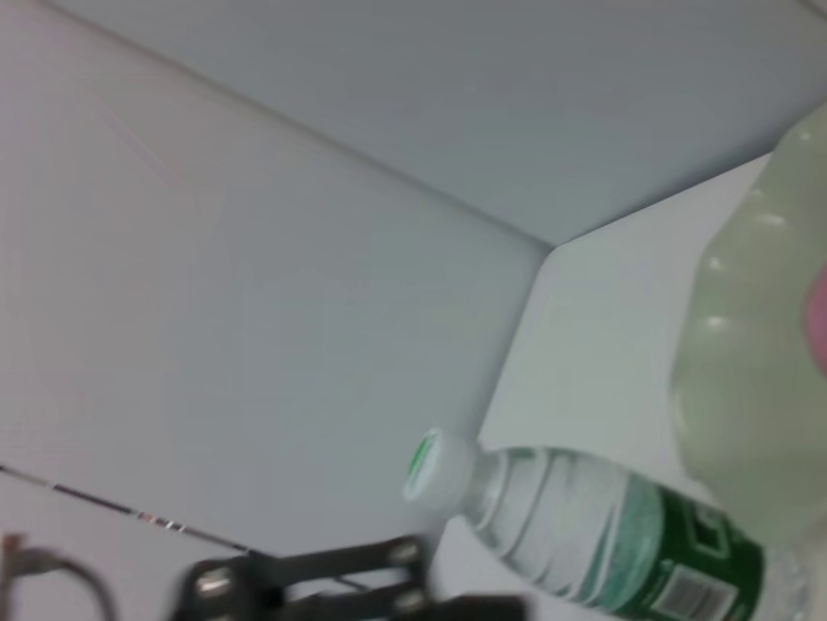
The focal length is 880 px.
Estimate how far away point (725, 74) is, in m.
0.516
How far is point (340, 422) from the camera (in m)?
0.789
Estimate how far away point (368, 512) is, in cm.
79.8
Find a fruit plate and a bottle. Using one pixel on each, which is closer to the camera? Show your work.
Fruit plate: pixel (792, 450), depth ≈ 39.5 cm
Bottle: pixel (605, 538), depth ≈ 34.6 cm
Compare the depths: 34.6 < 39.5
Closer: bottle
